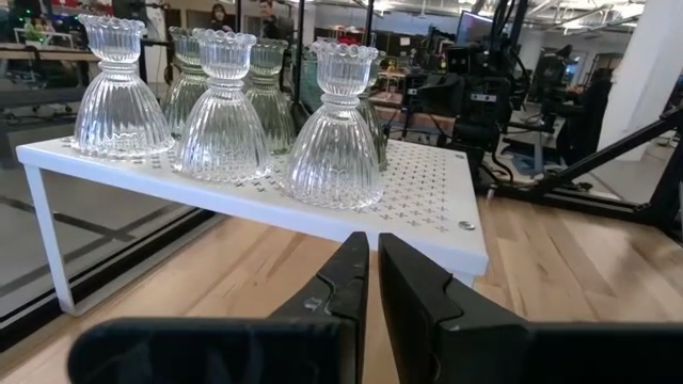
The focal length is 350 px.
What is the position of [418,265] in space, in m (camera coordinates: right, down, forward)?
(0.017, 0.016, 0.080)

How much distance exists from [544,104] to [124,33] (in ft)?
6.108

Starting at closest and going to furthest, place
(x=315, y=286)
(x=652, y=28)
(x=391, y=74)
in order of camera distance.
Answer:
(x=315, y=286), (x=391, y=74), (x=652, y=28)

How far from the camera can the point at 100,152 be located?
0.237 meters

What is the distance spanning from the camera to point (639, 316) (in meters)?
0.394

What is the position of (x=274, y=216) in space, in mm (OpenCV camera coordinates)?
(-40, 12, 200)

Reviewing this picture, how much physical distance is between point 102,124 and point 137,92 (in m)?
0.032

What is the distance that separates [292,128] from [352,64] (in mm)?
125

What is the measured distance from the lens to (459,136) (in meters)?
0.692

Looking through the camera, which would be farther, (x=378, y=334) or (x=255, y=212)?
(x=378, y=334)

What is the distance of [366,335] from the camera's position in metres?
0.320

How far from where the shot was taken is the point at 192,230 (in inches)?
17.57

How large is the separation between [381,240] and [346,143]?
0.402ft

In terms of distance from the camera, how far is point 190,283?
1.163ft

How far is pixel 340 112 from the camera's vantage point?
213 mm

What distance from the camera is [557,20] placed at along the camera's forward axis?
304.3cm

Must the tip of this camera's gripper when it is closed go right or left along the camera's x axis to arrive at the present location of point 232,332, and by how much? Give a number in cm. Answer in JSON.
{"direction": "left", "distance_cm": 2.1}

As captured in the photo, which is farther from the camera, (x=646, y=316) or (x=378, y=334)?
(x=646, y=316)

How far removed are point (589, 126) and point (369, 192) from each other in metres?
2.584

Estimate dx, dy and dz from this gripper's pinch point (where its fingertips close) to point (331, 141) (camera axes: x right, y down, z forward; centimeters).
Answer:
(-1.8, -5.2, 10.0)

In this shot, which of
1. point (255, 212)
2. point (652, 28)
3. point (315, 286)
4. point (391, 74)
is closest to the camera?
point (315, 286)

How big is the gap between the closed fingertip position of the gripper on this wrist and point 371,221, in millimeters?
84

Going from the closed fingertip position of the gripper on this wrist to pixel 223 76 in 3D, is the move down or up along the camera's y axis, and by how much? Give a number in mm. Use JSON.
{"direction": "up", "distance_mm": 96}

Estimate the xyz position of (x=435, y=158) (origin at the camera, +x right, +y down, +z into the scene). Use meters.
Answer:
(0.091, -0.036, 0.343)

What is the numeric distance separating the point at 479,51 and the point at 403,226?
0.479m

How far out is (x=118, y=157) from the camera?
237 mm

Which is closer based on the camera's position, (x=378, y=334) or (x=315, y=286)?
(x=315, y=286)
